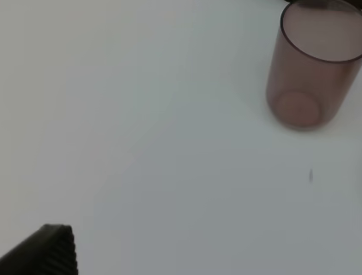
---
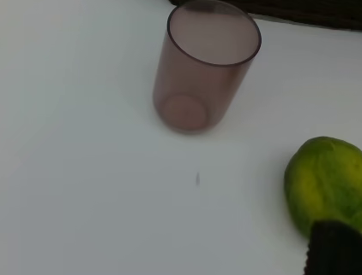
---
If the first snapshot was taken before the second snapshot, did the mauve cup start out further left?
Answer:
No.
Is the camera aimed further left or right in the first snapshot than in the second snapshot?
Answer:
Left.
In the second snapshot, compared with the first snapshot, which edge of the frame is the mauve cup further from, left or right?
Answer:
Right.
